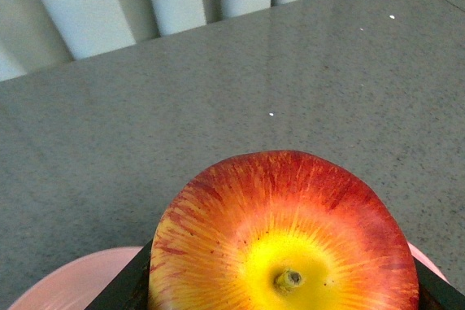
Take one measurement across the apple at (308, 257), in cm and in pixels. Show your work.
Actual size ≈ 6.0 cm
Opposite edges: (151, 257), (412, 257)
Size in the image = 412 - 151 = 261 px
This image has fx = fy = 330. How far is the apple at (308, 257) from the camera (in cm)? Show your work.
Depth = focal length · actual size / size in the image = 330 · 6.0 / 261 = 7.6 cm
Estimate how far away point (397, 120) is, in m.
0.357
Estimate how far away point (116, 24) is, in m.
0.430
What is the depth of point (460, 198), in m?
0.298
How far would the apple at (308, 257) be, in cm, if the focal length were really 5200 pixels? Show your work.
Depth = focal length · actual size / size in the image = 5200 · 6.0 / 261 = 119.5 cm
